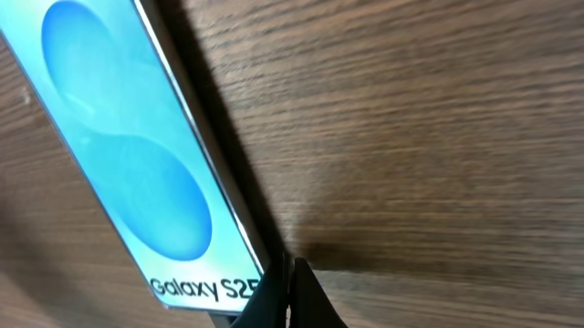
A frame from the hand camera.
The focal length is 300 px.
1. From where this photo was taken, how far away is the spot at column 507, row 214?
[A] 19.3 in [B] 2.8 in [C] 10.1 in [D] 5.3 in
[B]
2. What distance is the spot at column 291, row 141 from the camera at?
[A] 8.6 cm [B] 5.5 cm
[A]
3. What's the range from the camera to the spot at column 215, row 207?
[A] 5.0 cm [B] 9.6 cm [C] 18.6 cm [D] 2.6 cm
[B]
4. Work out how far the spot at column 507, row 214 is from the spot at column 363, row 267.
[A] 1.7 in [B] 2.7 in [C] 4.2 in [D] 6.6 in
[A]
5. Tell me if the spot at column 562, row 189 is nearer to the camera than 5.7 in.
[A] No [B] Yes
[B]
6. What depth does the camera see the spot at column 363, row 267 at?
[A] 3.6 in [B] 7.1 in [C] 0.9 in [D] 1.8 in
[A]
